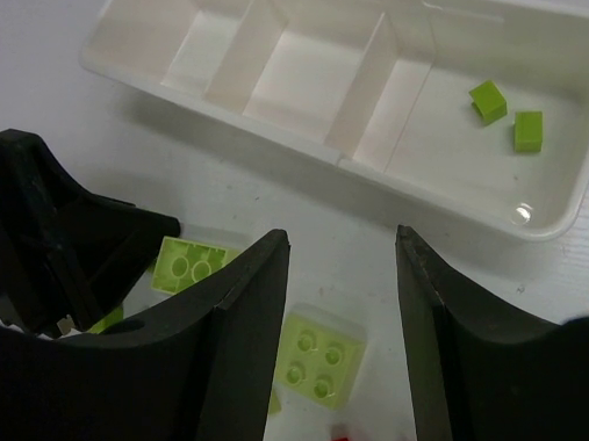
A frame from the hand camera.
The lime green lego @ [317, 363] to the white tray @ [241, 30], how far? Use centimetres. Answer in a sentence. The segment joining the lime green lego @ [317, 363] and the white tray @ [241, 30] has a length of 19.3 centimeters.
Is the width of the square lime brick @ [490, 106] above 2.8 centimeters? No.
How far is the square lime brick @ [490, 106] from me, looking through this camera? Use centimetres. Answer in a sentence. The estimated depth of the square lime brick @ [490, 106] from the camera is 23.4 centimeters.
